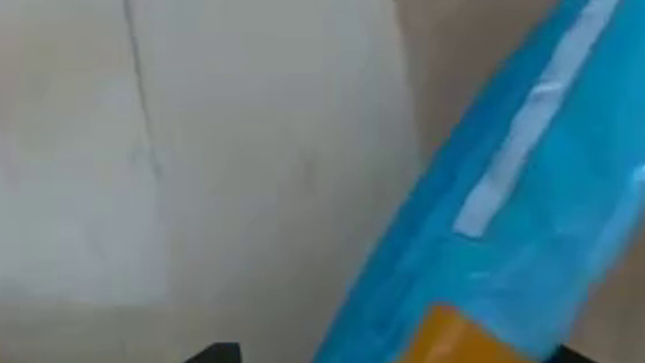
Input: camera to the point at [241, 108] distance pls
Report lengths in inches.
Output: about 4.8 inches
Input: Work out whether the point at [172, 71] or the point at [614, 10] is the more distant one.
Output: the point at [172, 71]
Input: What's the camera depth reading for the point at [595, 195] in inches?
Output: about 3.6 inches
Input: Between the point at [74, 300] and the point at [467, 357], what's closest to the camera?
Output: the point at [467, 357]
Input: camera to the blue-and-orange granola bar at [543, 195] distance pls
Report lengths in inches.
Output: about 3.6 inches
